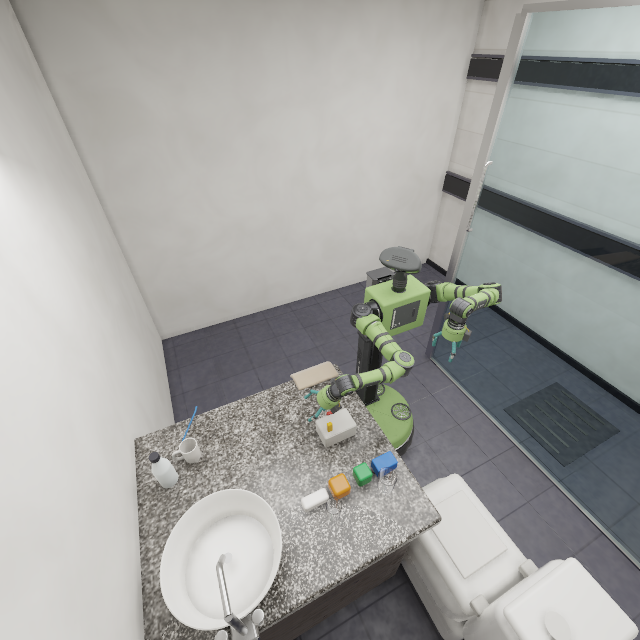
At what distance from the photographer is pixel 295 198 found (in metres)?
2.96

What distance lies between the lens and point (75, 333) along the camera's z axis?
1.17m

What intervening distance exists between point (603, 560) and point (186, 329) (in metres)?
3.43

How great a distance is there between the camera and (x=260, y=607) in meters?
1.01

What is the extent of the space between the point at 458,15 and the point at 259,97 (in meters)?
1.76

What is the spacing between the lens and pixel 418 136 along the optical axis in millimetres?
3133

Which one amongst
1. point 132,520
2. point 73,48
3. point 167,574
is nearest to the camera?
point 167,574

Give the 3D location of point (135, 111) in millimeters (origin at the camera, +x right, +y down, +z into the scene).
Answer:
(-1187, -1342, 2147)

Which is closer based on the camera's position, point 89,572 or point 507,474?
point 89,572

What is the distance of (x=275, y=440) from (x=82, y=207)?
163.6 cm

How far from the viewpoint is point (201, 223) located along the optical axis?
2.74 m

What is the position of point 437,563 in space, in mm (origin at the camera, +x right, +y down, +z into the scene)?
(490, 1015, 1390)

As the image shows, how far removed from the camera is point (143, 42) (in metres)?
1.98

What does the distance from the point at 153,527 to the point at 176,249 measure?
215.6 cm

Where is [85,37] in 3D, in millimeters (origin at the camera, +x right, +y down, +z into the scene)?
(-1313, -1582, 1869)

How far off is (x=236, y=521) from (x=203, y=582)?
0.615 ft

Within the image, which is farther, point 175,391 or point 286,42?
point 175,391

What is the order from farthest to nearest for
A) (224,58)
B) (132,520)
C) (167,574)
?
(224,58), (132,520), (167,574)

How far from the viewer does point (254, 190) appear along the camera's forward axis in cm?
276.8

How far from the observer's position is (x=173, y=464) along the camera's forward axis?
4.447 ft

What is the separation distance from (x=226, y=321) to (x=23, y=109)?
7.333 ft

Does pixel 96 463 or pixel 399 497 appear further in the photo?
pixel 399 497

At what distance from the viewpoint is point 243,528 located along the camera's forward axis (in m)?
1.17
